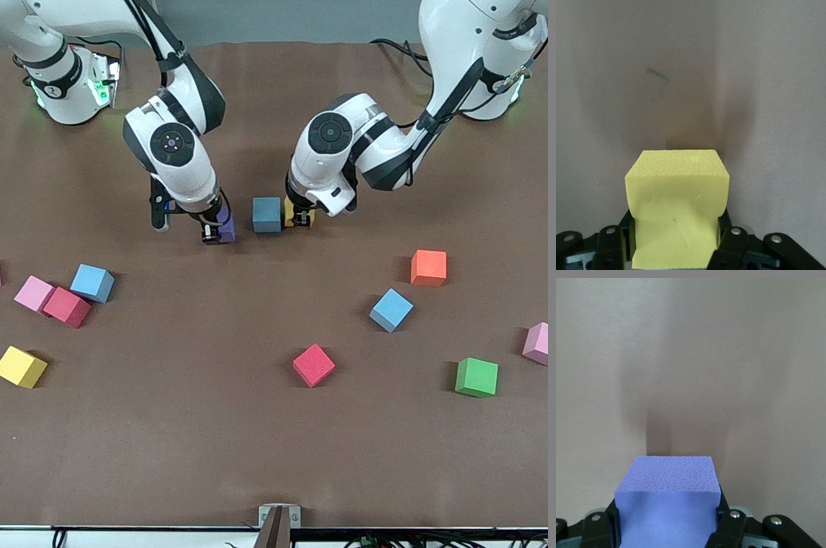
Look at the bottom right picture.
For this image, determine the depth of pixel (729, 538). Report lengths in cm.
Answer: 8.8 cm
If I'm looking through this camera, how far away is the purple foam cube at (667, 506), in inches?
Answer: 4.8 in
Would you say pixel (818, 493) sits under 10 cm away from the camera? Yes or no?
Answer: no
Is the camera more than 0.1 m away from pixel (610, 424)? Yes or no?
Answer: yes
